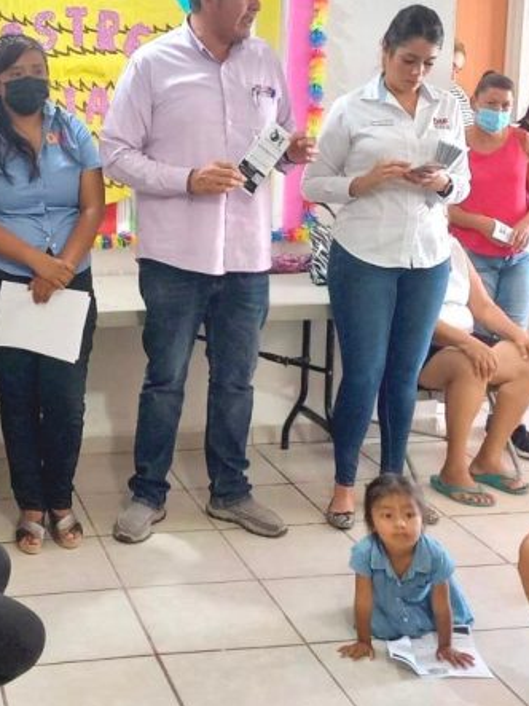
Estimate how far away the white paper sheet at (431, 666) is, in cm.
291.8
